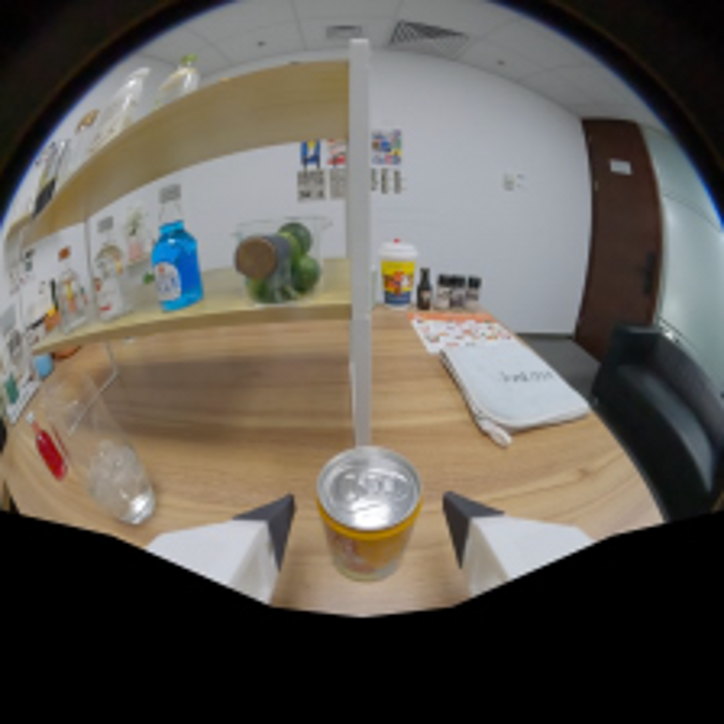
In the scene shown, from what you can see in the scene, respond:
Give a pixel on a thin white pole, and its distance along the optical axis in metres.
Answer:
(360, 244), 0.149 metres

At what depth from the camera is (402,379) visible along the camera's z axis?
38.7cm

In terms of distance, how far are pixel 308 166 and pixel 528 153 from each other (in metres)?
1.747

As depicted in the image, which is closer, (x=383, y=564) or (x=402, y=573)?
(x=383, y=564)

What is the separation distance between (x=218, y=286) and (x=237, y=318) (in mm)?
97

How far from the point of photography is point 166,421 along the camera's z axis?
0.974 feet

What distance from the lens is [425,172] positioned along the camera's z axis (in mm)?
1595

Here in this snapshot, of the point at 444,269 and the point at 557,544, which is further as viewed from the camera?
the point at 444,269

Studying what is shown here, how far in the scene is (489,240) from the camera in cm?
185.6

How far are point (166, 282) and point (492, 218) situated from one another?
7.289 ft

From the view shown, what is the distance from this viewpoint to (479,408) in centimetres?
29.7

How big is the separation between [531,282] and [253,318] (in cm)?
250.0

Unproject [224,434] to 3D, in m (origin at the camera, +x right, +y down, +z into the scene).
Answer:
(-0.156, 0.080, 0.287)

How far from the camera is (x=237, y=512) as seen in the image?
0.666ft

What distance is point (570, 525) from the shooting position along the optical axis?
0.554 feet

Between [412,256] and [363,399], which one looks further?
[412,256]

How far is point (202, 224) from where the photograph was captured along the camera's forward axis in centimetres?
163.8

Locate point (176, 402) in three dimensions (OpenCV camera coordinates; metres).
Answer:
(-0.262, 0.054, 0.333)

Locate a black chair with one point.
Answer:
[664, 405]

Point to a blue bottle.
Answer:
[176, 263]

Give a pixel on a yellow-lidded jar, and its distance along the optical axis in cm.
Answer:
(399, 276), 58.6 cm

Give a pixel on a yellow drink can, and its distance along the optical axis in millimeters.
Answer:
(370, 515), 117 millimeters

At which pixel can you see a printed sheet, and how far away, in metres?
[470, 331], 0.537 metres
